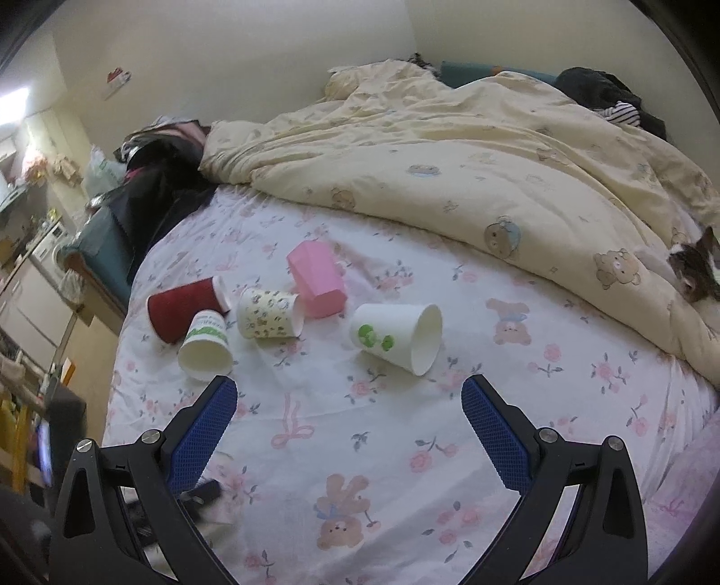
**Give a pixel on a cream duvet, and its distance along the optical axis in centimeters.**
(473, 171), 37.6 cm

